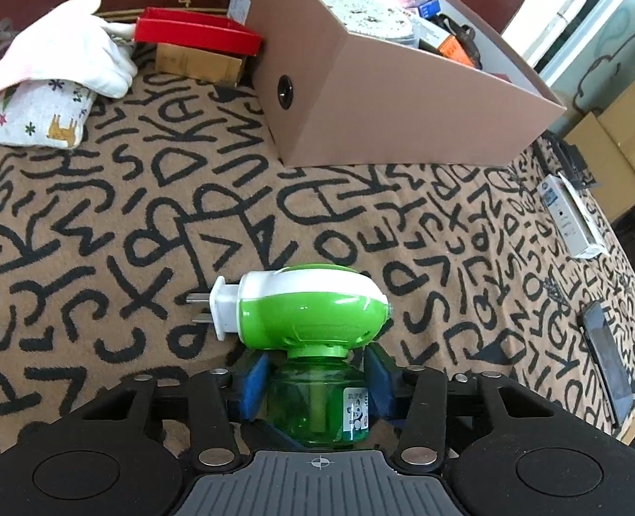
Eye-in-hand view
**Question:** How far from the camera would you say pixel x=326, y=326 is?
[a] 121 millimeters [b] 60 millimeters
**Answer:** [a]

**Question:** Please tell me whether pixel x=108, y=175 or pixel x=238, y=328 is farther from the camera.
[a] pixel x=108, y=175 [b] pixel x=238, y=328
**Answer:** [a]

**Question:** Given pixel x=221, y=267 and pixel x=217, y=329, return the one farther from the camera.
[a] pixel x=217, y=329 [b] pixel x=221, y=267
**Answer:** [b]

